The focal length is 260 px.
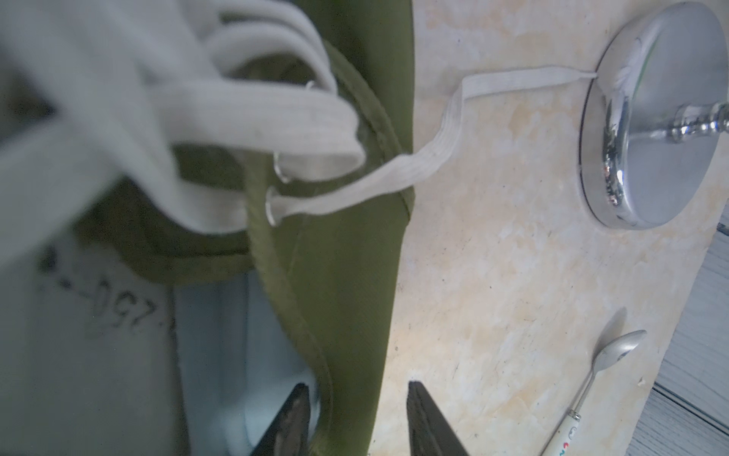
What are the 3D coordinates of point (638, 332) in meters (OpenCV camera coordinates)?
(0.267, 0.083, 0.244)

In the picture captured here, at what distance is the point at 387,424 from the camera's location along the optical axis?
0.163 meters

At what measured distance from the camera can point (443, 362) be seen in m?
0.173

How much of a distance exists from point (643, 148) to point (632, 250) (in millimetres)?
106

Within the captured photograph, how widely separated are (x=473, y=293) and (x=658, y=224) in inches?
6.60

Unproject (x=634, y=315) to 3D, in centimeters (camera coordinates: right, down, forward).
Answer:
(28.4, 7.3, 26.5)

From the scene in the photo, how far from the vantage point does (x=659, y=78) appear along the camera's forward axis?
17.8 centimetres

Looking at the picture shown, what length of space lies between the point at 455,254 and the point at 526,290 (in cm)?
7.8

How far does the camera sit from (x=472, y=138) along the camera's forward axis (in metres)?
0.150

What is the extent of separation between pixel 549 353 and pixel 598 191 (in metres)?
0.129

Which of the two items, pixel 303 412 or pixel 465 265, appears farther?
pixel 465 265

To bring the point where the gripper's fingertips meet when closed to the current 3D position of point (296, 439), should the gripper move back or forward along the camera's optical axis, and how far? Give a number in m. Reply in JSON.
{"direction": "back", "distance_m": 0.022}

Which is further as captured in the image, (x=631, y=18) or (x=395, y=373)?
(x=631, y=18)

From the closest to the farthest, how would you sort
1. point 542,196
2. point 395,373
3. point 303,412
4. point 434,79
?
point 303,412, point 434,79, point 395,373, point 542,196

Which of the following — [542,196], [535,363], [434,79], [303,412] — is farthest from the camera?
[535,363]

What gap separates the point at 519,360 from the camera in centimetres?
20.5

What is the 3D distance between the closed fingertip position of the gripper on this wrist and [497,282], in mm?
129

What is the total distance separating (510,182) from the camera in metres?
0.167

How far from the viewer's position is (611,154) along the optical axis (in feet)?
0.593

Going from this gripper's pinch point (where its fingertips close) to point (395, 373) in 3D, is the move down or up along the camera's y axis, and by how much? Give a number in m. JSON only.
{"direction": "down", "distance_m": 0.027}

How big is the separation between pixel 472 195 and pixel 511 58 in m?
0.078

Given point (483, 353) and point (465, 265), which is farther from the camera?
point (483, 353)

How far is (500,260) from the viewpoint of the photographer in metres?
0.176

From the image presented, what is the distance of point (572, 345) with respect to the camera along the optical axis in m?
0.230

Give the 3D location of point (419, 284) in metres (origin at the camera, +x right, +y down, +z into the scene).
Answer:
(0.036, 0.026, 0.154)

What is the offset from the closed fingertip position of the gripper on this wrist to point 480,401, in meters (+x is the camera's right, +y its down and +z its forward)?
(0.091, 0.064, 0.099)

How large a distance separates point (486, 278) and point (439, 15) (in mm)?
146
